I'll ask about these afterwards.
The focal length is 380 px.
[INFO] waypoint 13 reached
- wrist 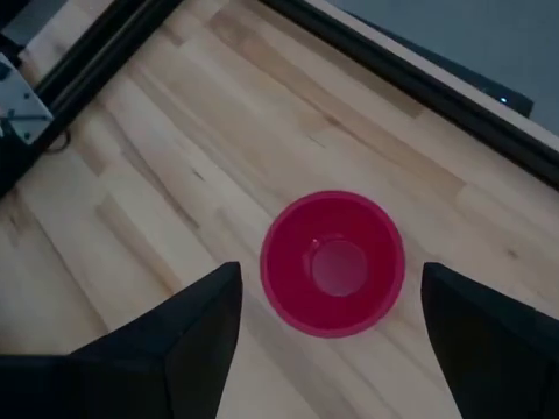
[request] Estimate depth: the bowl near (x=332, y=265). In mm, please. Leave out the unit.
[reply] 344
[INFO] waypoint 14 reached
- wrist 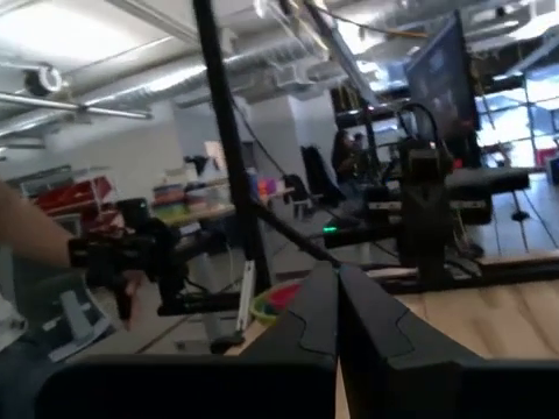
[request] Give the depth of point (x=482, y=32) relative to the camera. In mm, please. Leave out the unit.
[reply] 4488
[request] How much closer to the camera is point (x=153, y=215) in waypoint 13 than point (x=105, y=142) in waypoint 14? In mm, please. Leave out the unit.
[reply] 4393
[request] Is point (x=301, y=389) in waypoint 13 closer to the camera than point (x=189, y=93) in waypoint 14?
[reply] Yes.
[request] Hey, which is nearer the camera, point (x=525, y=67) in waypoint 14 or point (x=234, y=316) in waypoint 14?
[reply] point (x=234, y=316) in waypoint 14
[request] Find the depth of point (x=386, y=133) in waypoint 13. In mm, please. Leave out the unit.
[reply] 365
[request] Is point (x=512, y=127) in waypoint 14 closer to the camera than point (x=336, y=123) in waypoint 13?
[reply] No.
